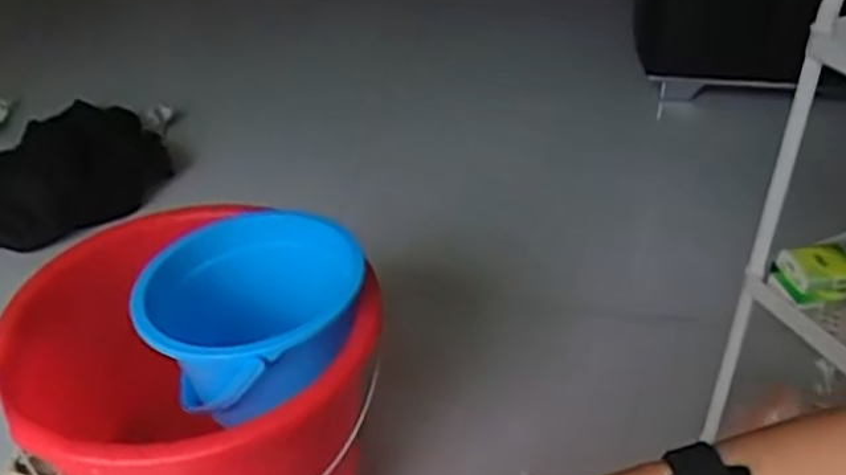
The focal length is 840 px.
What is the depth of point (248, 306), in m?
0.752
